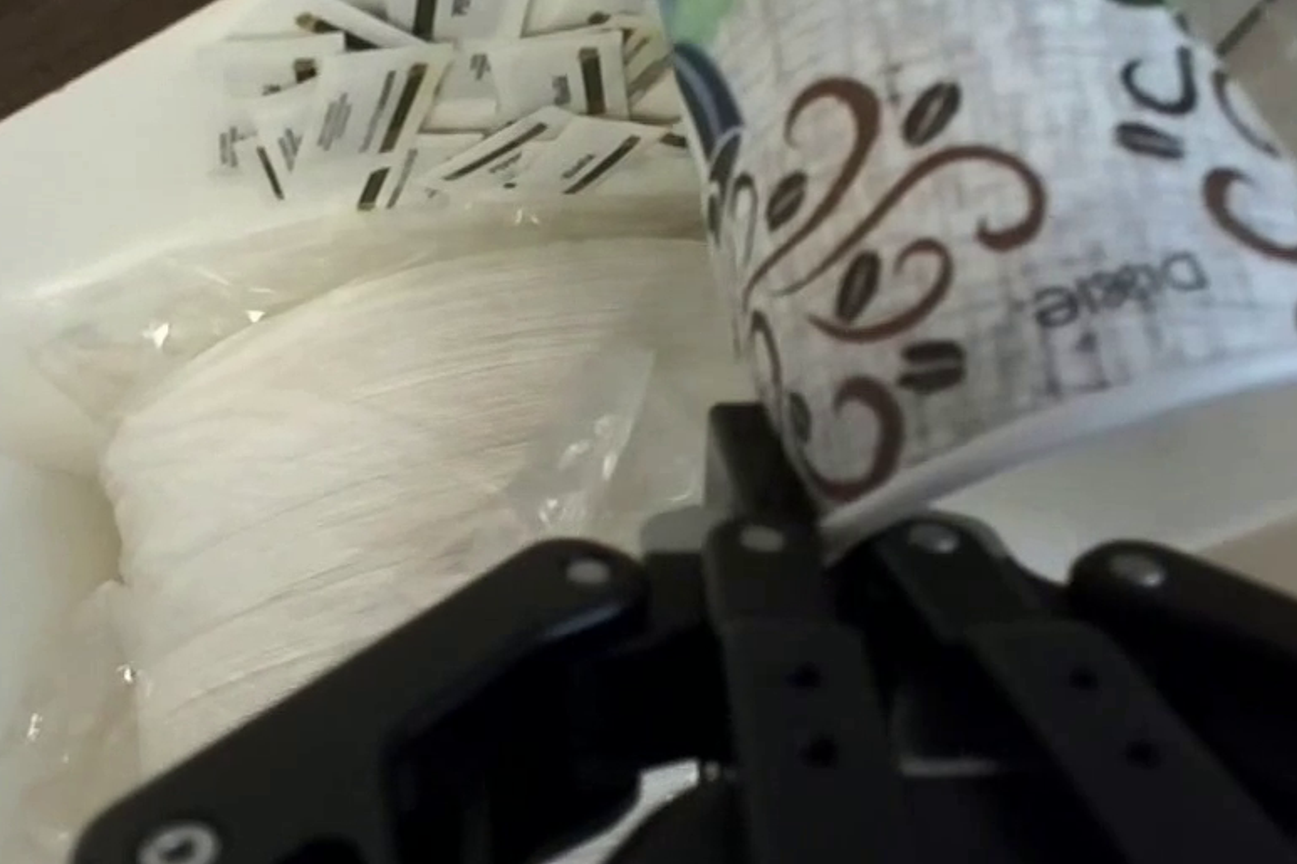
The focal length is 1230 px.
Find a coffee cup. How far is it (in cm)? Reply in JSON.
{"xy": [974, 133], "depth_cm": 13.5}
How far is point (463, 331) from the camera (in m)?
0.270
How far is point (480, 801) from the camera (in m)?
0.108
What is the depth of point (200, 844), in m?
0.085
